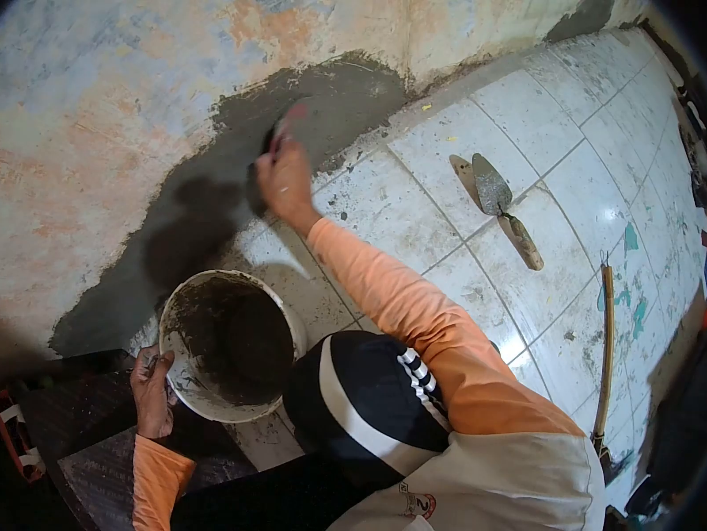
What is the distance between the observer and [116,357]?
2.340ft

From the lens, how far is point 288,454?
0.579 metres

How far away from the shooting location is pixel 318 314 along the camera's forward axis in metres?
0.603

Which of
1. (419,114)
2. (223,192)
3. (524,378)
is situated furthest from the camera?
(419,114)

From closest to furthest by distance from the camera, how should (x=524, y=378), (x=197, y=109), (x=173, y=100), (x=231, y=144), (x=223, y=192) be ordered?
1. (x=173, y=100)
2. (x=197, y=109)
3. (x=231, y=144)
4. (x=223, y=192)
5. (x=524, y=378)

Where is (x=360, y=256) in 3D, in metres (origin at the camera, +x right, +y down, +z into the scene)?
(0.009, -0.011, 0.346)

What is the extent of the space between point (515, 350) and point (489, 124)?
57.2 centimetres

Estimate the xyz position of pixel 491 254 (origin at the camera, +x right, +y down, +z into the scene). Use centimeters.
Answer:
(31.9, -2.7, 57.1)

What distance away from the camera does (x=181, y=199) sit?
0.410m

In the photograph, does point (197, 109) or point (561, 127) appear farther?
point (561, 127)

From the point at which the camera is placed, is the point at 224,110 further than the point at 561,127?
No

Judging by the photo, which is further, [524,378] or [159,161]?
[524,378]

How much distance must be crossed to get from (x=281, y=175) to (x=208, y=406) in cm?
38.3

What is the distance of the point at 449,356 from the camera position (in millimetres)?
285

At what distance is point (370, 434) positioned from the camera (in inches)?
8.26

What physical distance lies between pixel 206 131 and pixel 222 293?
0.313 meters

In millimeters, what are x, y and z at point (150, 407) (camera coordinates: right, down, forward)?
(-300, 214, 281)

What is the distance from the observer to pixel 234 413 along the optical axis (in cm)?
36.3

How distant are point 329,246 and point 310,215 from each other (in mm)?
52

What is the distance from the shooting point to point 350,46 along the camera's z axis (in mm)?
338

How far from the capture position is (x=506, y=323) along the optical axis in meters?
0.553

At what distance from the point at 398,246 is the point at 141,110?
541 millimetres

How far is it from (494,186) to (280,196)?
476mm
